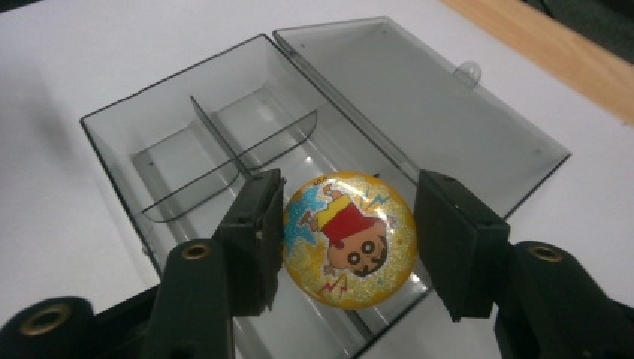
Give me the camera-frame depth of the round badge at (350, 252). Looks like 8.5 centimeters.
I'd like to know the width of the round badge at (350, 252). Somewhere near 3.6 centimeters.
